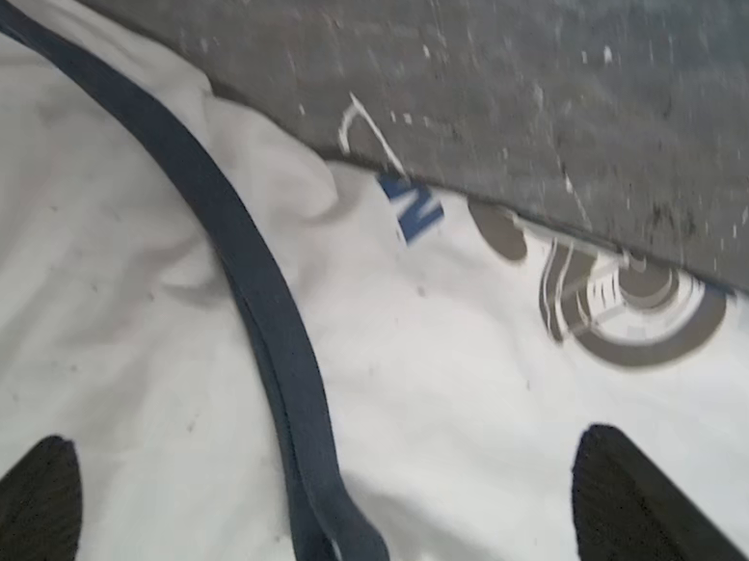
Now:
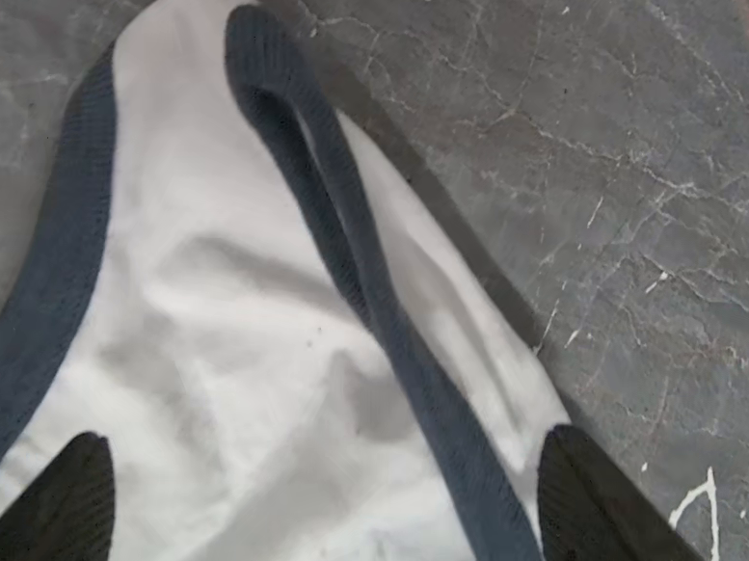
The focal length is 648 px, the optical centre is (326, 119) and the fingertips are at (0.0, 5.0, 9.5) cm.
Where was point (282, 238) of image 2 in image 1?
out of view
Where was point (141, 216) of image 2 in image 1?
out of view
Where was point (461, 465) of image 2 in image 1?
[146, 128]
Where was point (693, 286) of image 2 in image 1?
out of view
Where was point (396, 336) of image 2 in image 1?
[53, 47]
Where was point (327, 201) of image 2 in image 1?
out of view
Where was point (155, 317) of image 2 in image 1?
out of view
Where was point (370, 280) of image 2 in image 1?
[15, 24]
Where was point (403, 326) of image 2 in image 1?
[56, 41]
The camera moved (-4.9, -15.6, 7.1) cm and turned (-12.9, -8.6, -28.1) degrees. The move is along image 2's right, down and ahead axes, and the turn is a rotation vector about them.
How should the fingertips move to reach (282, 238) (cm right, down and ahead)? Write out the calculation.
Same point in image 1: out of view, so can't triangulate
Estimated depth ~ 16.1 cm
Right of the camera ~ -1.1 cm
Down from the camera ~ 2.8 cm
Offset = (right, down, depth) - fingertips = (-1.1, 2.8, 16.1) - (0.0, 5.0, 9.5) = (-1.1, -2.2, 6.6) cm
Is that point where the fingertips would close? no
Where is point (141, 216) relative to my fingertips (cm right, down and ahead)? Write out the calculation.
Same point in image 1: out of view, so can't triangulate
Estimated depth ~ 15.3 cm
Right of the camera ~ -4.4 cm
Down from the camera ~ 2.1 cm
Offset = (right, down, depth) - fingertips = (-4.4, 2.1, 15.3) - (0.0, 5.0, 9.5) = (-4.4, -2.9, 5.8) cm
Is that point where the fingertips would close? no
